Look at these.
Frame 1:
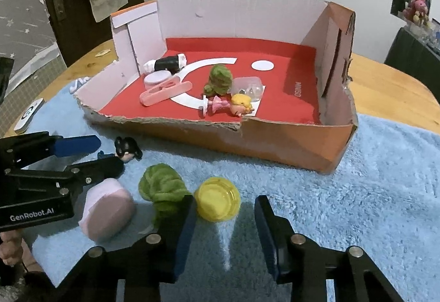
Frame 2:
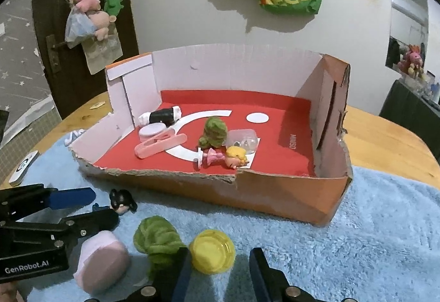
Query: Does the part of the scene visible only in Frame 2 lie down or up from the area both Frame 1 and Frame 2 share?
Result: up
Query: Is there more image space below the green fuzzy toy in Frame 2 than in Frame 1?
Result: no
